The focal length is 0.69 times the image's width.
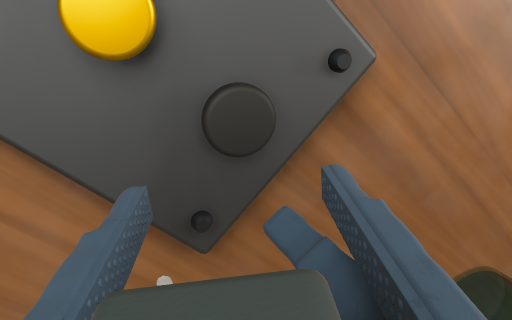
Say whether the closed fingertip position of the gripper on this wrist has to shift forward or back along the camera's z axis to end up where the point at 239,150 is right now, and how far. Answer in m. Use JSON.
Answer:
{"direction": "forward", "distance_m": 0.051}

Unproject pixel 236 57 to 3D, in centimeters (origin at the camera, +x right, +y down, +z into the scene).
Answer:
(-1.2, -6.5, 22.7)

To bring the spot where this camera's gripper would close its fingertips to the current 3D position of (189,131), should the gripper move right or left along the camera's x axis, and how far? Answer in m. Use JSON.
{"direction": "left", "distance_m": 0.035}

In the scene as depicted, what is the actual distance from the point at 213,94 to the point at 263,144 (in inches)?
1.72

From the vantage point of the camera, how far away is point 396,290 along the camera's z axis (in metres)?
0.090

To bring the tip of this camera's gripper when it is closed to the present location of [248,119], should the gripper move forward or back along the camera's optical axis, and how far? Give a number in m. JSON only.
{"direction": "forward", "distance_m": 0.046}

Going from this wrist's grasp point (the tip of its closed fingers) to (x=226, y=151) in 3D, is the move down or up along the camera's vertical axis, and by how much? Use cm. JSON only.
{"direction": "up", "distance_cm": 2.0}

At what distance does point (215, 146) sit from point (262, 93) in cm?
4.2

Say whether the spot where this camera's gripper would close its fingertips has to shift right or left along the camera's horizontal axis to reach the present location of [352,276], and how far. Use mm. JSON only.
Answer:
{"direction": "right", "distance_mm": 43}

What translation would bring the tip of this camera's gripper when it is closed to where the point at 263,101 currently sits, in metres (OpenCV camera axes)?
(0.014, -0.050, 0.044)

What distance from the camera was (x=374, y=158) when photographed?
0.302 metres

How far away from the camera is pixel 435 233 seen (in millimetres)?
355

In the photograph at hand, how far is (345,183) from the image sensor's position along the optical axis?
0.476 feet

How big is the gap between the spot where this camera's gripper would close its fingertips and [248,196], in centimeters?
9.8

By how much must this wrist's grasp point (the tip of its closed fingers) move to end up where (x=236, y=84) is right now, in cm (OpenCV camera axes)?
(-0.2, -5.9, 3.9)

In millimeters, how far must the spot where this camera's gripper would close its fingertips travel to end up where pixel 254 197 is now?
100

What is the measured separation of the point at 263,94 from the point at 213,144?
0.139 feet

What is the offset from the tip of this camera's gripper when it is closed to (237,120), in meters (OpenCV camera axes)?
(-0.002, -0.039, 0.044)

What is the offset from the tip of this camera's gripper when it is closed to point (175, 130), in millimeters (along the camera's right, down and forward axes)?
(-43, -34, 64)

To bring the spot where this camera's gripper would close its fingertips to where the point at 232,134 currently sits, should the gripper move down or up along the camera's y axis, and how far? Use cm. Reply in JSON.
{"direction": "up", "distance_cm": 3.0}
